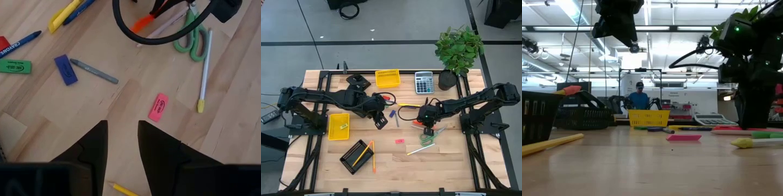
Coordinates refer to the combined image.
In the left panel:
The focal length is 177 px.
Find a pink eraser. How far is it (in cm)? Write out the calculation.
Position in the image: (157, 107)
Edges: (152, 120), (164, 94)
Apparent size = √((164 − 152)² + (120 − 94)²) = 29 px
Physical size ≈ 5.1 cm
Depth = focal length × physical size / apparent size = 177 × 5.1 / 29 = 31.1 cm
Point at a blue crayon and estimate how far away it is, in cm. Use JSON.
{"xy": [15, 46], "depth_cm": 27.1}
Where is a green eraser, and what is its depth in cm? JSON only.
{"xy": [13, 66], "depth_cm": 26.7}
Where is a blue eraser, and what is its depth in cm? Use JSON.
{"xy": [64, 69], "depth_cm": 28.4}
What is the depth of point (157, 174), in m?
0.076
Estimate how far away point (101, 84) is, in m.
0.302
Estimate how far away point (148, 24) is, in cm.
33.4
